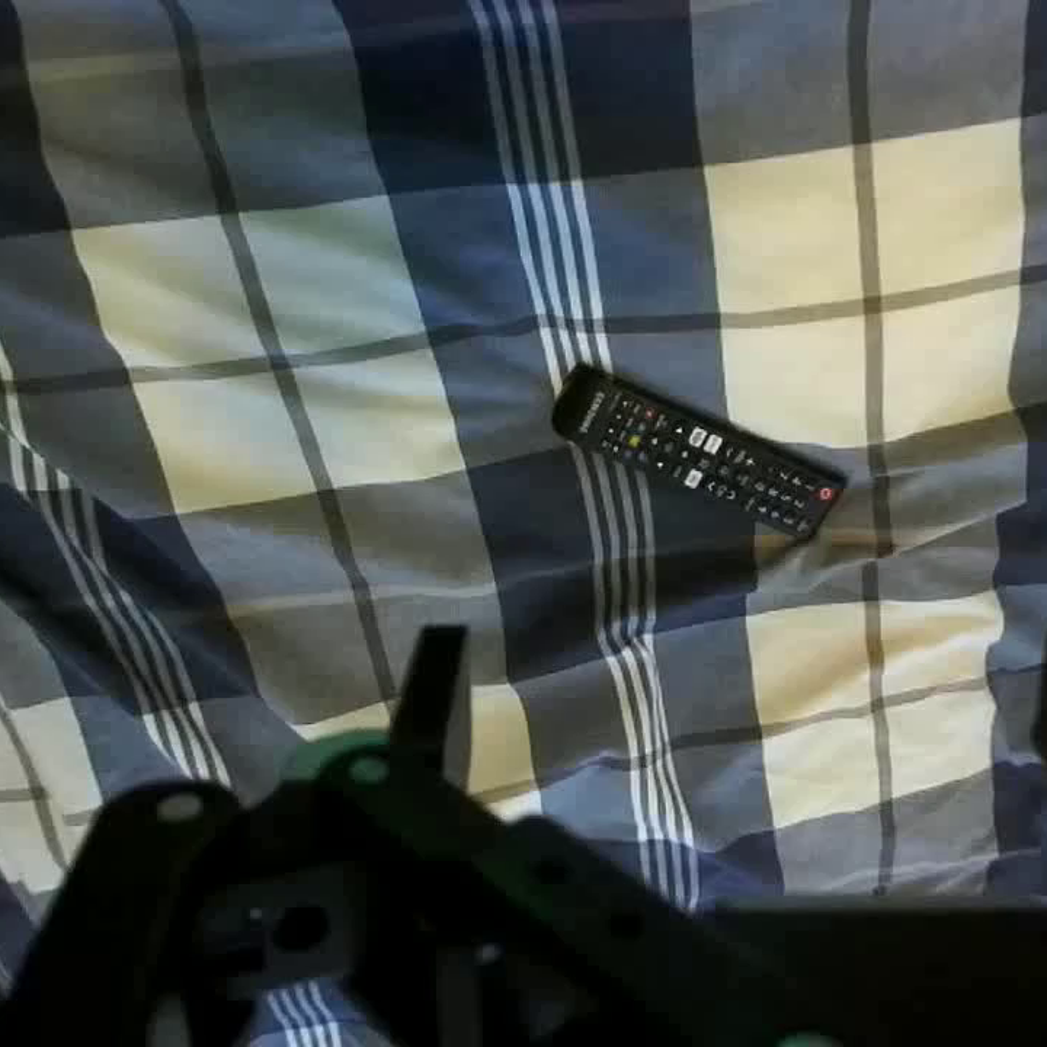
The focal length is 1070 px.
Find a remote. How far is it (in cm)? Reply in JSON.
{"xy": [700, 455], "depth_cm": 60.2}
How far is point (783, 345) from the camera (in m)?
0.563
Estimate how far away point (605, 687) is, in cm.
67.0
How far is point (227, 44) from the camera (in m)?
0.495
